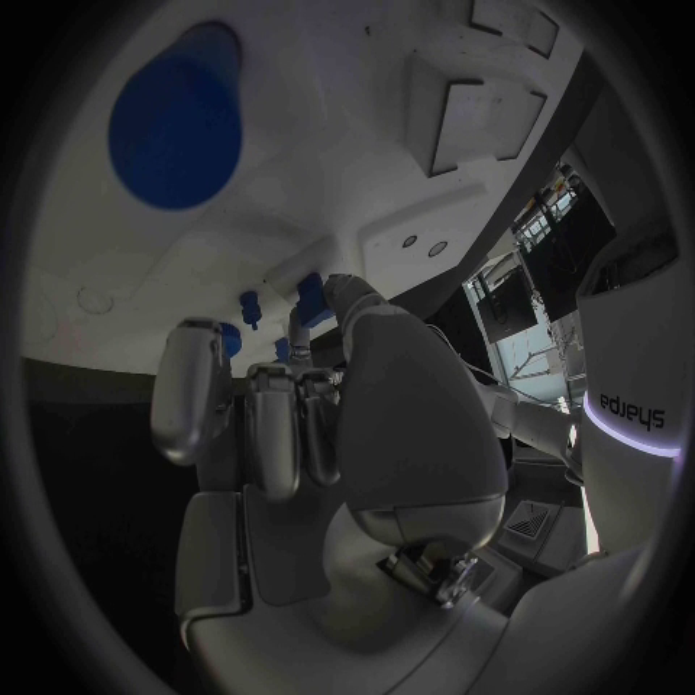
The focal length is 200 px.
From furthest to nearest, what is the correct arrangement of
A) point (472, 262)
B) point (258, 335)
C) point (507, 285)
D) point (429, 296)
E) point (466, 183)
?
point (507, 285) → point (429, 296) → point (472, 262) → point (258, 335) → point (466, 183)

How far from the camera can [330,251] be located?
12.0 cm

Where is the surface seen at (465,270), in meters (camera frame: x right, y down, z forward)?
(0.231, -0.116, 0.313)

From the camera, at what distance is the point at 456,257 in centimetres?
22.5

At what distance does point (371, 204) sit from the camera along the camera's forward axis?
10.6 cm

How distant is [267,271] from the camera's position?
0.120m

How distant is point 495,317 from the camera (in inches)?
48.14

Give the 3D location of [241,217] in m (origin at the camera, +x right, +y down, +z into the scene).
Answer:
(-0.048, -0.049, 0.076)

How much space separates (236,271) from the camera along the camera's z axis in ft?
0.345

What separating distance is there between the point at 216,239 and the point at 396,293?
224 mm

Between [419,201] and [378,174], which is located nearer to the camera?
[378,174]

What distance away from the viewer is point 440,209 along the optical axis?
119 mm

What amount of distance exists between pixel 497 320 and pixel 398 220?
161.3 cm

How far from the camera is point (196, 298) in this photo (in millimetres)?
104

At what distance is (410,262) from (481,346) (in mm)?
1375

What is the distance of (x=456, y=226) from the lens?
0.149 meters

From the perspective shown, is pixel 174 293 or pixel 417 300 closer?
pixel 174 293

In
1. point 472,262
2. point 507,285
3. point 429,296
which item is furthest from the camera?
point 507,285

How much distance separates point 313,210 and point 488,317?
1.753m

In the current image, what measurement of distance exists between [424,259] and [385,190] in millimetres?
109

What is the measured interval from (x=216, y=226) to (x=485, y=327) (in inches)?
72.63

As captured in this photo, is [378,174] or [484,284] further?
[484,284]

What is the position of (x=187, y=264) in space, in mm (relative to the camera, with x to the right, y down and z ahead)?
(-82, -35, 79)
